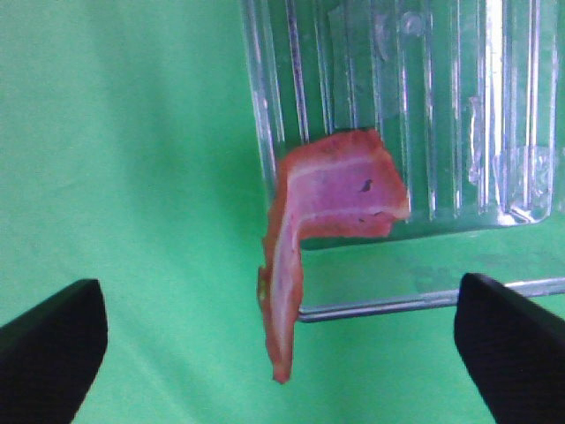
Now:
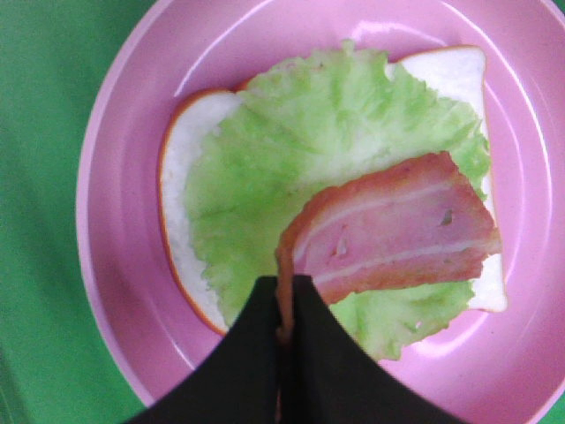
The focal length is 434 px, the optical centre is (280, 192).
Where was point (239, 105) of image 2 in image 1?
out of view
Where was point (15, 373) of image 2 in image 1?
out of view
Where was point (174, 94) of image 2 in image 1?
out of view
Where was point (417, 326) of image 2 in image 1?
out of view
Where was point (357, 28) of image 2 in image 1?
out of view
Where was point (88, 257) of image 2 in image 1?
out of view
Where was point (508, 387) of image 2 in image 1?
out of view
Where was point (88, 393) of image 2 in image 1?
out of view
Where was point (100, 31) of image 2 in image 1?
out of view
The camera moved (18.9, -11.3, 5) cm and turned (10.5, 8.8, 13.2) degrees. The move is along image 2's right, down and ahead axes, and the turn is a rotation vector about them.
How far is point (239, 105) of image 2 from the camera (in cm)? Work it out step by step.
In image 1: out of view, so can't triangulate
Depth by eye ~ 15.0 cm
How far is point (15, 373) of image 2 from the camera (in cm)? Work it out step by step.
In image 1: out of view, so can't triangulate
Depth by eye ~ 16.2 cm
